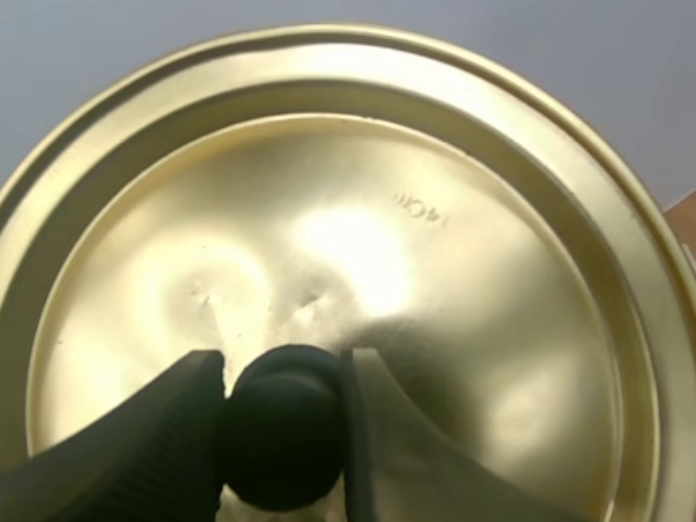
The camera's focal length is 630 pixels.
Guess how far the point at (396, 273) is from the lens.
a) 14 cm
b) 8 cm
a
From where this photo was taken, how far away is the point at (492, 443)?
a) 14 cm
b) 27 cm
a
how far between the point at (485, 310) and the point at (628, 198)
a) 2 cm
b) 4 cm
b
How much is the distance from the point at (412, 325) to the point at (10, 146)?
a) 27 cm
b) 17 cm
a
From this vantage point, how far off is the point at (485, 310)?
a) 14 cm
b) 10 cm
a
